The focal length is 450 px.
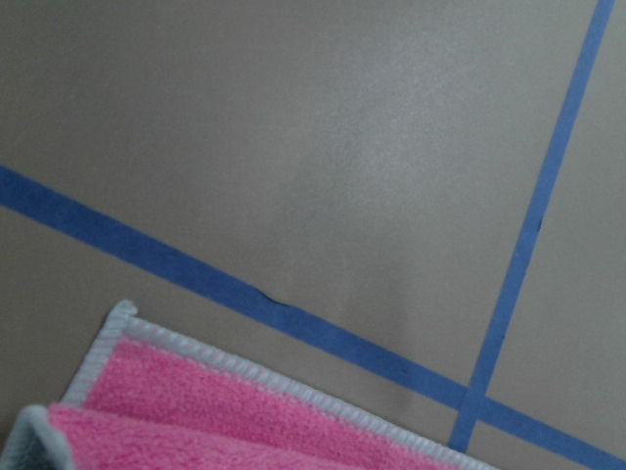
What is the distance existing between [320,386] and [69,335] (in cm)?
8.5

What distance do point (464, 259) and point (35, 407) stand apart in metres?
0.16

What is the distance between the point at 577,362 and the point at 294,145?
0.16 meters

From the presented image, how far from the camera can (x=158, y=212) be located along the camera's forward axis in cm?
14.8

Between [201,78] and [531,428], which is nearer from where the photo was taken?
[201,78]

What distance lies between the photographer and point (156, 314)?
5.76 inches

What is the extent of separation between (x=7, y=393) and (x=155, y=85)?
103 mm

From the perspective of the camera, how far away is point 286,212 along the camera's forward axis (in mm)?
163

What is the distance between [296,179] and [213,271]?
4.4cm

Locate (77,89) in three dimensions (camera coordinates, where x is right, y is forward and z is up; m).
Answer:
(-0.073, 0.141, 0.046)

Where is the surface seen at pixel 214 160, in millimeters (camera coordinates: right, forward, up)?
(-34, 155, 26)

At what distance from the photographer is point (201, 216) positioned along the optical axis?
0.15 m

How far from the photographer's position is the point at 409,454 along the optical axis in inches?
6.81

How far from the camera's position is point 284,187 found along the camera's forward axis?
0.16 meters

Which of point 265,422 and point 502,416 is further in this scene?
point 502,416

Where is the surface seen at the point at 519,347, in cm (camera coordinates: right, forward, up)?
(9.0, 19.8, -4.8)

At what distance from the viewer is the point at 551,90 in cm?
21.1

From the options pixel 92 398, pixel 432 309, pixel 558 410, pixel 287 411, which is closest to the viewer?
pixel 92 398

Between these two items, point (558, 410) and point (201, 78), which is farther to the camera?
point (558, 410)

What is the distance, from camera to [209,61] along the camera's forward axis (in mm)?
156

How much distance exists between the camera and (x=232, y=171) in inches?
6.18

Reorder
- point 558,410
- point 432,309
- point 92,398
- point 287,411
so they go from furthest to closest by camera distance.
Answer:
point 558,410 > point 432,309 > point 287,411 > point 92,398

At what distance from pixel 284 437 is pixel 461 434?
7.7cm
